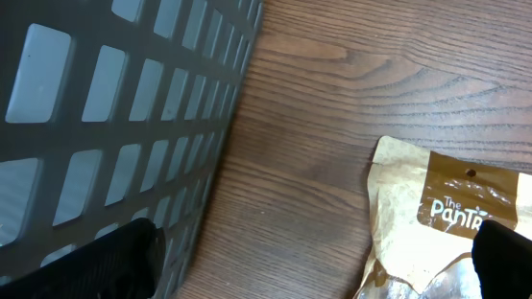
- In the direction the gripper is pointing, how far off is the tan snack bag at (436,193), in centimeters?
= 12.3
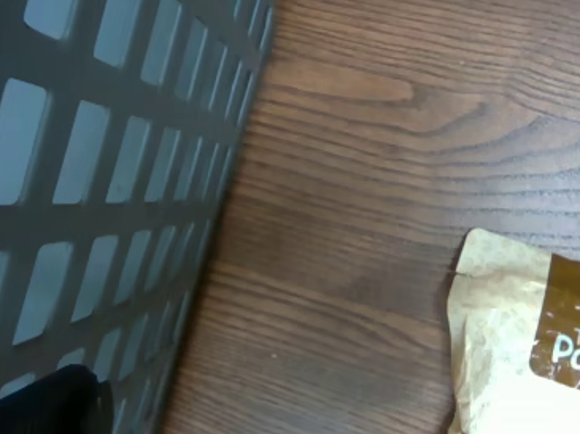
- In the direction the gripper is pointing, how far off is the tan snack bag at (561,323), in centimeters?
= 12.3
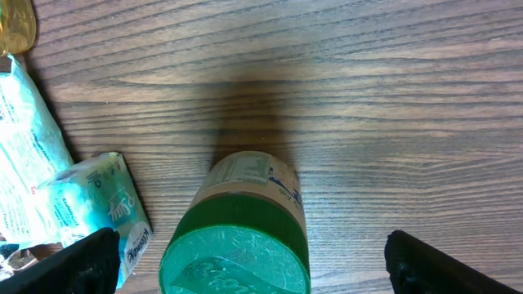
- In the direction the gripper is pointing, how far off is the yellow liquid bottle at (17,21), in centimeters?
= 9.6
